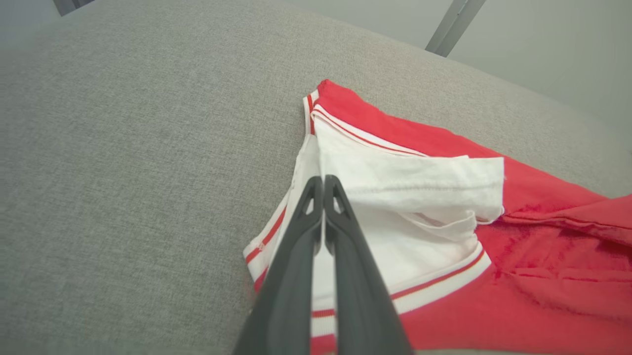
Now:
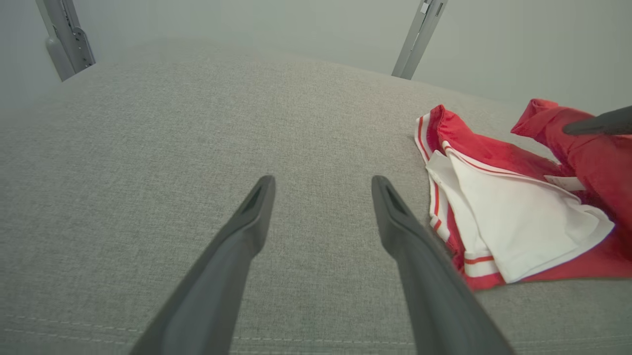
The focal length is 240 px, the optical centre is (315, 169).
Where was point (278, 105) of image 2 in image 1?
[272, 88]
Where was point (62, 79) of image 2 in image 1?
[63, 17]
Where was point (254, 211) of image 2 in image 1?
on the gripper
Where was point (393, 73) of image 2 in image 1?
[428, 45]
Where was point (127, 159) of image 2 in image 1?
[69, 156]
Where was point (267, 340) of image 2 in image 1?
out of view
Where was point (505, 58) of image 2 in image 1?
[569, 42]
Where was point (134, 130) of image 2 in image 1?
[85, 114]
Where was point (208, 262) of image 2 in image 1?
on the gripper
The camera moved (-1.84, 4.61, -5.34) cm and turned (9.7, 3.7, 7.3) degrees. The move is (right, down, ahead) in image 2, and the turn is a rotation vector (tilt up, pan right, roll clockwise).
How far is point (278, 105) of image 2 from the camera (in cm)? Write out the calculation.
Match in image 1: (272, 88)
Lens distortion: small
With the camera's turn undone = (272, 88) rotated by (-9.7, -3.7, -7.3) degrees = (251, 137)
Parallax in y = 137 - 105 = 32 px
Pixels from centre = 137 - 169 = -32 px
Depth = (focal length × move down - pixels from centre × move ahead) / parallax = (240 × 4.61 - (-32) × (-5.34)) / 32 = (1106.4 - 170.88) / 32 = 935.52 / 32 = 29.2 cm
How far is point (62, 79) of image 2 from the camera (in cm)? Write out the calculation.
Match in image 1: (63, 17)
Lens distortion: too large to triangulate
Depth ≈ 62.1 cm
